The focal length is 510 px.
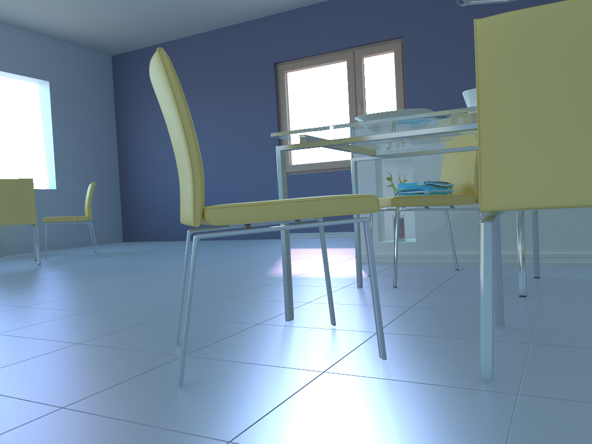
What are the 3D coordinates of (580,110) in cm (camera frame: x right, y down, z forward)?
(51, -20, 93)

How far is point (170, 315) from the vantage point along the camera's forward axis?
180 cm

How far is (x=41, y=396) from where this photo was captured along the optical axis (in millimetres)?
1053

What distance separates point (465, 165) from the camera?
231cm

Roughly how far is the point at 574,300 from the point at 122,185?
243 inches

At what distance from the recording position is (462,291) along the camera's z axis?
1.98 m

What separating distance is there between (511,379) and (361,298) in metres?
0.96

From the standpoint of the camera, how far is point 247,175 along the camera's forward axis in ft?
19.6

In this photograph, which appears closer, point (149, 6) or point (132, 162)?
point (149, 6)

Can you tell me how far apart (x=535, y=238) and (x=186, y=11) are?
4.60 m

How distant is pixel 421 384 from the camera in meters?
1.01

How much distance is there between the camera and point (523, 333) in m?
1.34

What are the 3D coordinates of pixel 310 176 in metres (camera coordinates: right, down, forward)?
(0.15, -0.50, 5.58)

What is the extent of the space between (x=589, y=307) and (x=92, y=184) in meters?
4.40

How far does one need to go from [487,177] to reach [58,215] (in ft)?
19.6

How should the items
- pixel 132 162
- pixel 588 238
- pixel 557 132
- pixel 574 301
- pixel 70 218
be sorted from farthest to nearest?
pixel 132 162, pixel 70 218, pixel 588 238, pixel 574 301, pixel 557 132

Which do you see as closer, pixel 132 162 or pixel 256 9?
pixel 256 9

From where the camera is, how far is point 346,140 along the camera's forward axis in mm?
1496

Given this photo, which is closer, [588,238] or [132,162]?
[588,238]

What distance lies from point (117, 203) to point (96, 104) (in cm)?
130

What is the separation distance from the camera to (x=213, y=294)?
2.22m

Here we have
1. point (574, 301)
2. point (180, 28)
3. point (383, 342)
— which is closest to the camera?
point (383, 342)

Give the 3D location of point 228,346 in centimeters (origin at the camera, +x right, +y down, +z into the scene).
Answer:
(-18, 33, 137)
